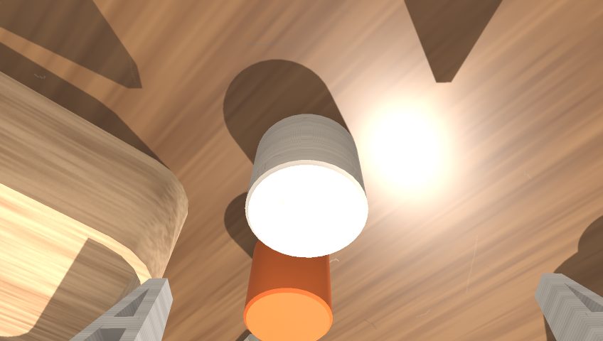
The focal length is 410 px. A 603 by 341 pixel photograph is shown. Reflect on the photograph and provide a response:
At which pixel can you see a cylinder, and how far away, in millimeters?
[306, 187], 125 millimeters

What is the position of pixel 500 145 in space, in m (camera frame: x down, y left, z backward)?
(-0.009, -0.075, -0.155)

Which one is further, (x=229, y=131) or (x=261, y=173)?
(x=229, y=131)

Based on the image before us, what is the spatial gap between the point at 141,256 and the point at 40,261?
0.09m

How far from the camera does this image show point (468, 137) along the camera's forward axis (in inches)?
6.04

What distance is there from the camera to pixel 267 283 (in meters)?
0.15

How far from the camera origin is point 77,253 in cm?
18.4

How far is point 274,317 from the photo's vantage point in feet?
0.51

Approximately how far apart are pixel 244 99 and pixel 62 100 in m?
0.07

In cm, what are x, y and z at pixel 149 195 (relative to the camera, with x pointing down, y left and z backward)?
(0.9, 5.4, -14.7)

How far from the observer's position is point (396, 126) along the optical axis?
152mm

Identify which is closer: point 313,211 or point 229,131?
point 313,211

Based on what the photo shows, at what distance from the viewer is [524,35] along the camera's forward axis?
133 mm

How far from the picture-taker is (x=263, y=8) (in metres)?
0.13

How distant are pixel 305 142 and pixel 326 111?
2.4 cm

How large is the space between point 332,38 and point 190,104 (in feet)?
0.18

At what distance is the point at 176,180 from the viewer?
164 mm
